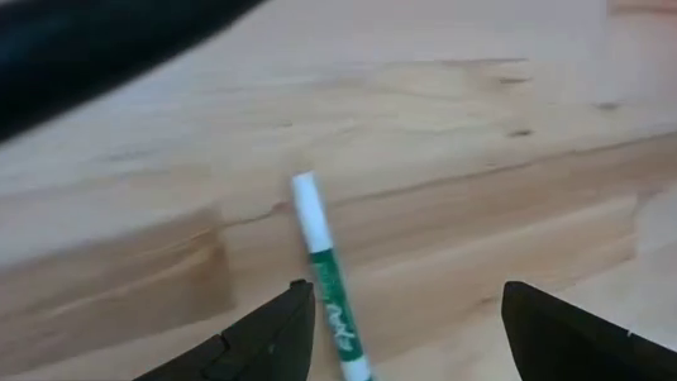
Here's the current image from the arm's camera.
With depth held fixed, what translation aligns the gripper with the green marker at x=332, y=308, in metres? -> 0.028 left; 0.031 down
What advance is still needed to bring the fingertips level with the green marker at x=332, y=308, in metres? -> 0.050
